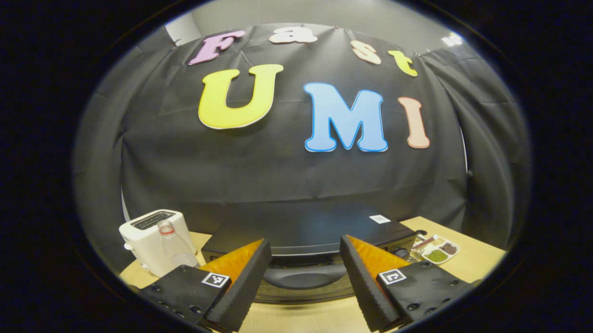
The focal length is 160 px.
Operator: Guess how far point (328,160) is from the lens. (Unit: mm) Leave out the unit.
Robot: 553
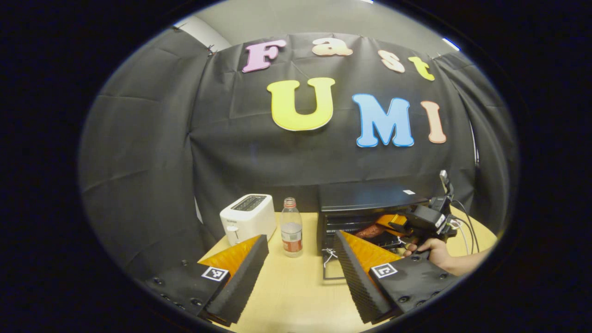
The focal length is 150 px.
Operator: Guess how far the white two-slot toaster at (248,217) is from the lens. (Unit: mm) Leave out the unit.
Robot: 386
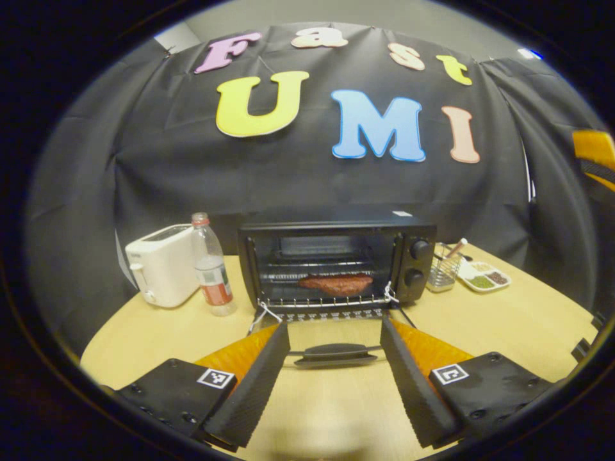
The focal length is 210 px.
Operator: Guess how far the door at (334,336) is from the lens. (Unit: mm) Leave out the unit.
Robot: 318
